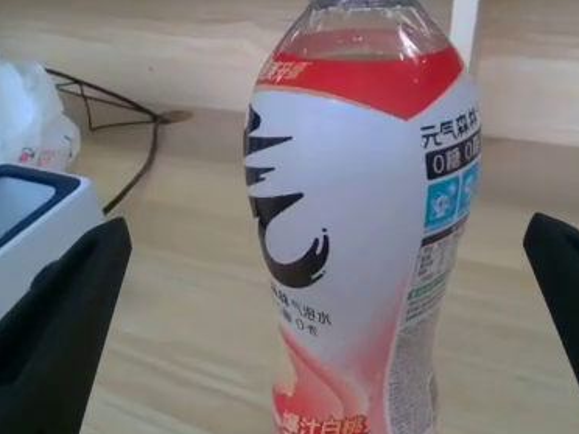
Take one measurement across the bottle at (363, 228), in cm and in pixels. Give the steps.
Actual size ≈ 5.5 cm
Endpoints: (257, 228), (463, 228)
Apparent size = 463 - 257 = 206 px
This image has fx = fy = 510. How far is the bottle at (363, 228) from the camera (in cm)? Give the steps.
Depth = focal length * actual size / apparent size = 510 * 5.5 / 206 = 13.6 cm
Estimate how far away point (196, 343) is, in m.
0.29
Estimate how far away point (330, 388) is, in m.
0.17
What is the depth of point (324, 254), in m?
0.13
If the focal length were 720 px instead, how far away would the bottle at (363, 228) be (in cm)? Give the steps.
Depth = focal length * actual size / apparent size = 720 * 5.5 / 206 = 19.2 cm
